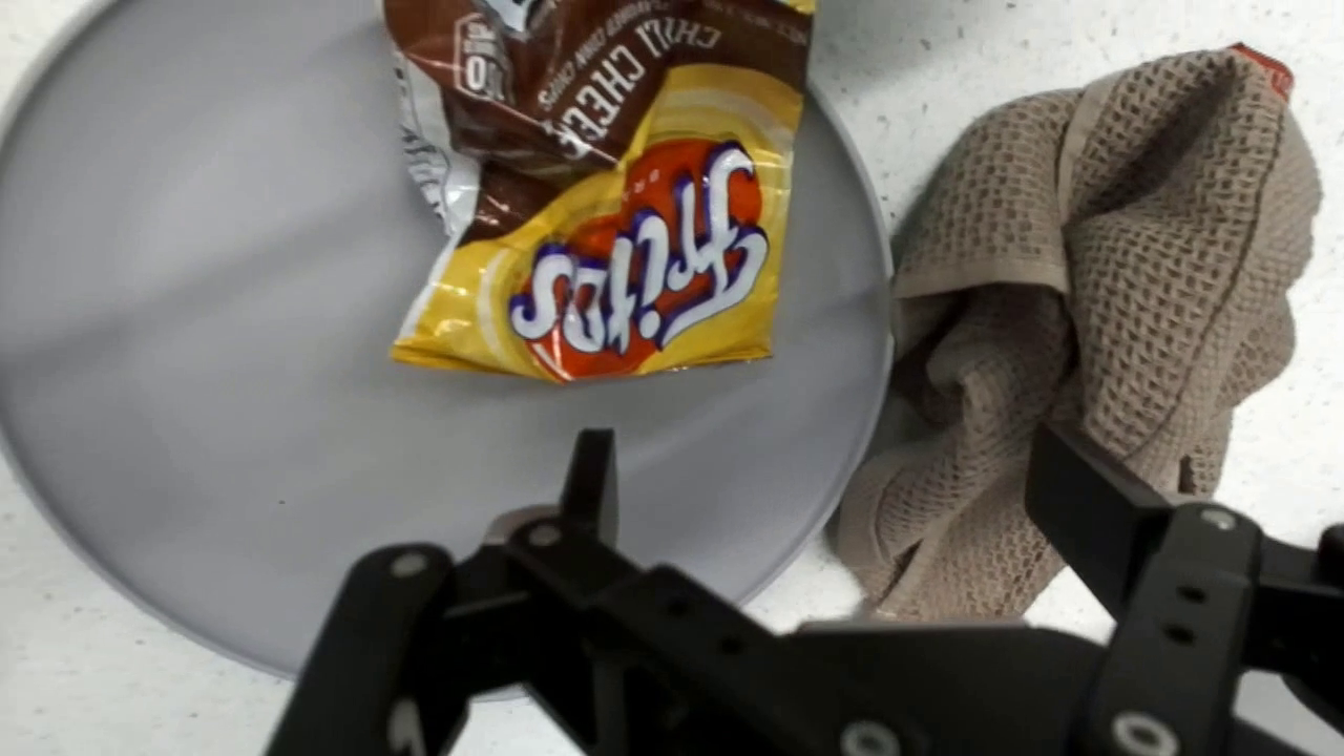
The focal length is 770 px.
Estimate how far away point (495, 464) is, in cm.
26.2
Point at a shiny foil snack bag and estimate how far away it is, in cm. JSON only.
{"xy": [600, 111], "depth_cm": 18.4}
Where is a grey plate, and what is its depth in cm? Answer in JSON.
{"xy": [235, 449], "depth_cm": 24.1}
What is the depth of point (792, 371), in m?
0.265
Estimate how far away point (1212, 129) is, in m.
0.218
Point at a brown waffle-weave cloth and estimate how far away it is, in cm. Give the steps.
Location: (1104, 250)
Endpoints: (893, 296), (1272, 378)
Size in pixels = sqrt((1272 - 893)^2 + (378 - 296)^2) = 388 px
Physical size ≈ 11.6 cm
Depth = focal length * physical size / size in pixels = 770 * 11.6 / 388 = 23.0 cm
